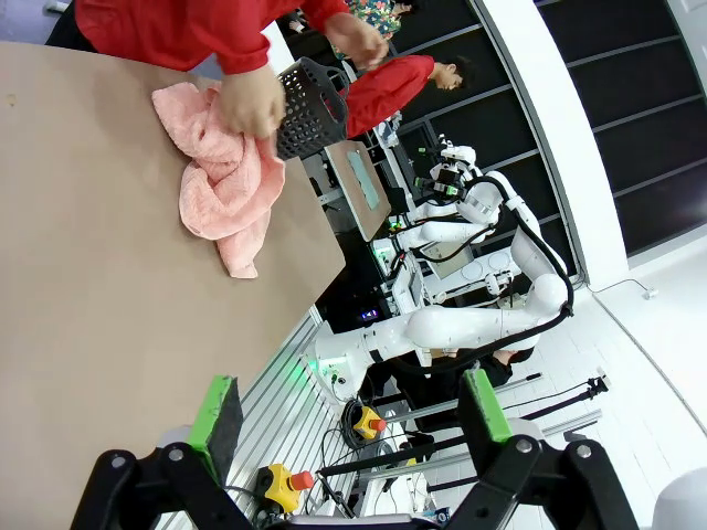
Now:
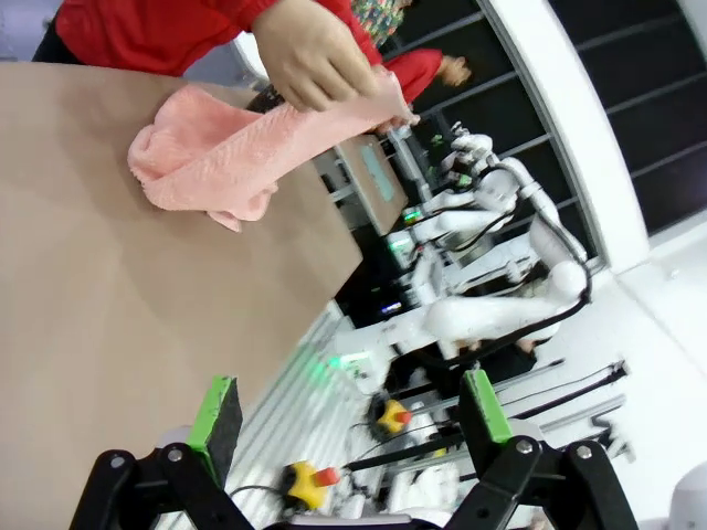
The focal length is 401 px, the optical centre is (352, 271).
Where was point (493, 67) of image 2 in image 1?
[485, 80]
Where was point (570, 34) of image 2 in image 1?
[561, 51]
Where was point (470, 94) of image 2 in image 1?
[461, 105]
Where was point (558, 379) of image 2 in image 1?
[533, 393]
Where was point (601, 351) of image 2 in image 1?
[579, 366]
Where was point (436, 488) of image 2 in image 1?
[407, 496]
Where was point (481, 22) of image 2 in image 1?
[478, 32]
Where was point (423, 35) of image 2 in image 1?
[421, 43]
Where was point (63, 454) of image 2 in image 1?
[41, 447]
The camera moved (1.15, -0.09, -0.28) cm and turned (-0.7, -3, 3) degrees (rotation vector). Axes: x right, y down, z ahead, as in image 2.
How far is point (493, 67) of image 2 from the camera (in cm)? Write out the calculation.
Match in image 1: (485, 80)
Lens distortion: too large to triangulate
Depth ≈ 344.0 cm
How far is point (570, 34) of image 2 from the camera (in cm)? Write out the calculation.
Match in image 1: (561, 51)
Lens distortion: too large to triangulate
Depth ≈ 294.0 cm
